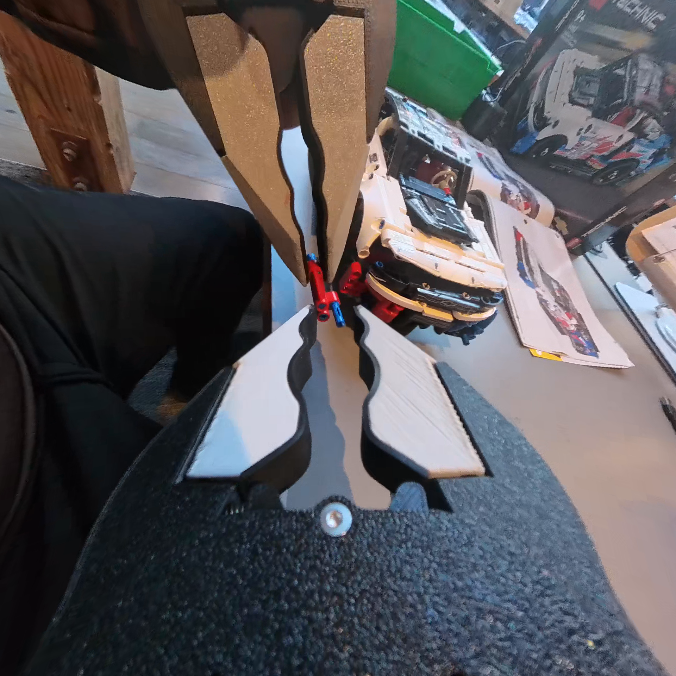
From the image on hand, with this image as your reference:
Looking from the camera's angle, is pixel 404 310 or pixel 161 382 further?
pixel 161 382

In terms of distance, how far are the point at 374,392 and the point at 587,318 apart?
45.2cm

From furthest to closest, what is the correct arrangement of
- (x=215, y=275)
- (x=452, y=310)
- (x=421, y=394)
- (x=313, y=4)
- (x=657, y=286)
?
(x=657, y=286), (x=215, y=275), (x=452, y=310), (x=313, y=4), (x=421, y=394)

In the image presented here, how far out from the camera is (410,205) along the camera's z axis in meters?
0.19

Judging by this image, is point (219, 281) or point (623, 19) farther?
point (623, 19)

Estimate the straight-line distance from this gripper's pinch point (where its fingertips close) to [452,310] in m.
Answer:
0.09

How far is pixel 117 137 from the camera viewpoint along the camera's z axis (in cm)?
86.0

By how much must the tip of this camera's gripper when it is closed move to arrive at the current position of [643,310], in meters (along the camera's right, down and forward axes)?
(0.542, -0.034, 0.350)

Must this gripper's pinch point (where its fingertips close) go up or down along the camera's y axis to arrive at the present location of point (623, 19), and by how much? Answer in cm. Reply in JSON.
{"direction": "up", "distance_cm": 48.0}

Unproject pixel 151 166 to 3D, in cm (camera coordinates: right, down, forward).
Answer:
(-72.8, -66.8, 110.6)

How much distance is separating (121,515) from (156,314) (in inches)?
11.31

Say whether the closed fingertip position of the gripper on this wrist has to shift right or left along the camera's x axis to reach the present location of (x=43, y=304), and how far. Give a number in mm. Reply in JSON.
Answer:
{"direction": "left", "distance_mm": 237}

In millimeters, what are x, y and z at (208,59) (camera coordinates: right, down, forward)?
(-46, -100, 101)

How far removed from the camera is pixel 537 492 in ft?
0.20

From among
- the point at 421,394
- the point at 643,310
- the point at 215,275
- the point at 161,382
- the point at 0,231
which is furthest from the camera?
the point at 161,382

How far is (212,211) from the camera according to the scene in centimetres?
34.6

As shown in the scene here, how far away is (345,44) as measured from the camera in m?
0.11

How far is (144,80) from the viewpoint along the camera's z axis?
185mm

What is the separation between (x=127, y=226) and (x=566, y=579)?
37.3 centimetres

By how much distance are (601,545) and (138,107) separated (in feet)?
6.21

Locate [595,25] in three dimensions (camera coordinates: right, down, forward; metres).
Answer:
(0.432, -0.522, 0.475)

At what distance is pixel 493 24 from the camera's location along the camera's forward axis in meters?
2.51

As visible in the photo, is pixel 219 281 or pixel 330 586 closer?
pixel 330 586

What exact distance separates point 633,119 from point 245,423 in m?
0.67

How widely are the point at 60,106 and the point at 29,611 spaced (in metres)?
1.08

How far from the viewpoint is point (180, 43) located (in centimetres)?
9.8

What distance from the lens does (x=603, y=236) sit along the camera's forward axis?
471mm
